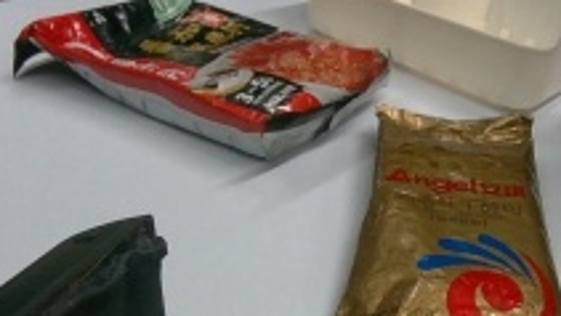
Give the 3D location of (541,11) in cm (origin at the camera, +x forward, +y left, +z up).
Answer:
(47.5, -22.0, 12.5)

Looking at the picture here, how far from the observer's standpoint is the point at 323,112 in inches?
12.49

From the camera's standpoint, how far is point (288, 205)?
290 millimetres

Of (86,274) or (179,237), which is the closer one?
(86,274)

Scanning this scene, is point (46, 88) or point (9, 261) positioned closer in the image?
point (9, 261)

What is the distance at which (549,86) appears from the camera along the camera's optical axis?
0.386 meters

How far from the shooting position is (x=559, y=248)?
0.269 m

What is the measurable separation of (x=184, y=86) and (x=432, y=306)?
188mm

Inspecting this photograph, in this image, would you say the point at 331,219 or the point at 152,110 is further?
the point at 152,110

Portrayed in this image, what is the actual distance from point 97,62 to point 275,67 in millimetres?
105

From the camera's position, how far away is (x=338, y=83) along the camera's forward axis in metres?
0.338

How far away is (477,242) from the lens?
228 millimetres

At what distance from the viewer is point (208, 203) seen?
290mm

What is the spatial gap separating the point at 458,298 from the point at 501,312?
16 mm

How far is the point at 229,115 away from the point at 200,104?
2.0cm

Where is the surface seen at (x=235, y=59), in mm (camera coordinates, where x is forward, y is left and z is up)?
(365, 25, 58)

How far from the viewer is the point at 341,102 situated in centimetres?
32.9

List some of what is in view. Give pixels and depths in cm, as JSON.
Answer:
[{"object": "gold packet", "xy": [455, 256], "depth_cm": 22.1}]
